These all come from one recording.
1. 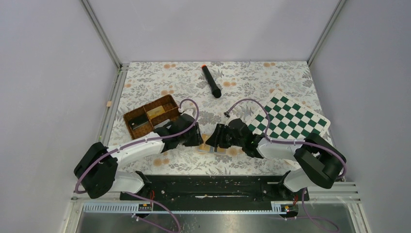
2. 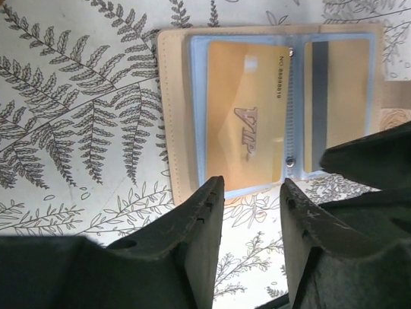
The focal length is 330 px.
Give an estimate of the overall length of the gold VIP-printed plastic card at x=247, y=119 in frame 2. 8.7cm
